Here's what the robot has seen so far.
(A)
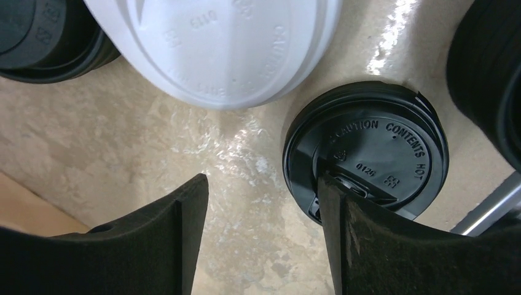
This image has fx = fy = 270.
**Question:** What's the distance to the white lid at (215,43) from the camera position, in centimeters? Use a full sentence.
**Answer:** The camera is separated from the white lid at (215,43) by 9.3 centimeters.

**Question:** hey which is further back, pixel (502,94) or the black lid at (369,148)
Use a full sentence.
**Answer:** Of pixel (502,94) and the black lid at (369,148), the camera is farther from the black lid at (369,148).

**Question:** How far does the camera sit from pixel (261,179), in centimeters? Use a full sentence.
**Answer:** Pixel (261,179) is at a depth of 18.2 centimeters.

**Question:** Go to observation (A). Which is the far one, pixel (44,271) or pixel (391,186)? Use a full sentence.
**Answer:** Given pixel (44,271) and pixel (391,186), the farther one from the lens is pixel (391,186).

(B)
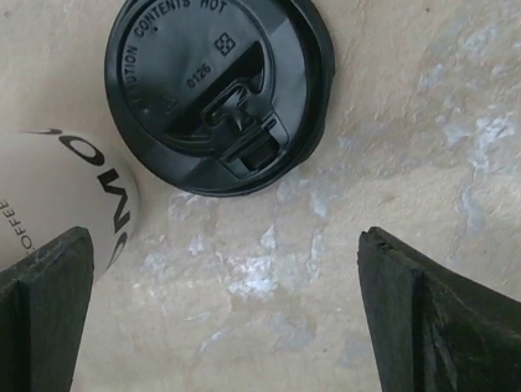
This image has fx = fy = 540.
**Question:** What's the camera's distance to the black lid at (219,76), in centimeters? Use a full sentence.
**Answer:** Judging by eye, the black lid at (219,76) is 19.7 centimeters from the camera.

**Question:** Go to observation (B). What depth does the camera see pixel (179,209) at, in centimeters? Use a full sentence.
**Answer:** Looking through the camera, pixel (179,209) is about 23.1 centimeters away.

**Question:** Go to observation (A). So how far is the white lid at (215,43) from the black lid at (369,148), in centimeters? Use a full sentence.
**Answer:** The segment joining the white lid at (215,43) and the black lid at (369,148) has a length of 9.2 centimeters.

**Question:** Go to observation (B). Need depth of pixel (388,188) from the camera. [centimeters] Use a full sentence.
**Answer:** Pixel (388,188) has a depth from the camera of 21.0 centimeters.

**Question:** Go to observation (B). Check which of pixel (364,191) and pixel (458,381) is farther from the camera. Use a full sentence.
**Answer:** In terms of distance to the camera, between pixel (364,191) and pixel (458,381) the larger belongs to pixel (364,191).

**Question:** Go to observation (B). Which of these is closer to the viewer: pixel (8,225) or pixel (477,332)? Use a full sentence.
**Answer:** For pixel (8,225) versus pixel (477,332), closer to the camera is pixel (477,332).

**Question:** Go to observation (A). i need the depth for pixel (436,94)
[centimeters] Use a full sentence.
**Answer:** Pixel (436,94) lies at roughly 13.9 centimeters from the camera.

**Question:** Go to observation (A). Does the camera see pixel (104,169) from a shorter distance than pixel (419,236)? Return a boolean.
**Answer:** False

